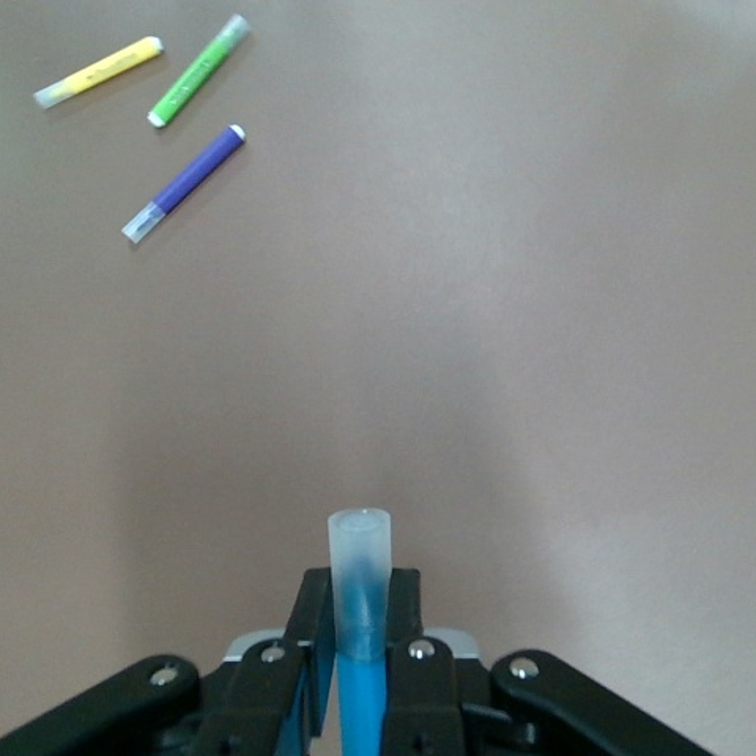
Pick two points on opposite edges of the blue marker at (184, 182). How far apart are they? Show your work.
Physical size ≈ 13.0 cm
Endpoints: (128, 236), (242, 129)
Size in pixels = √((242 − 128)² + (236 − 129)²) = 156 px
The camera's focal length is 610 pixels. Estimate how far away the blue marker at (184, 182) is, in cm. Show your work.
Depth = focal length × physical size ÷ size in pixels = 610 × 13.0 ÷ 156 = 50.8 cm
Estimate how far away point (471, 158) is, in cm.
46.6
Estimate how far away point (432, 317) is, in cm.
42.5
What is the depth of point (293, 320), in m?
0.447
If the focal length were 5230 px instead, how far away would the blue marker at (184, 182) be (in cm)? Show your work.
Depth = focal length × physical size ÷ size in pixels = 5230 × 13.0 ÷ 156 = 435.8 cm
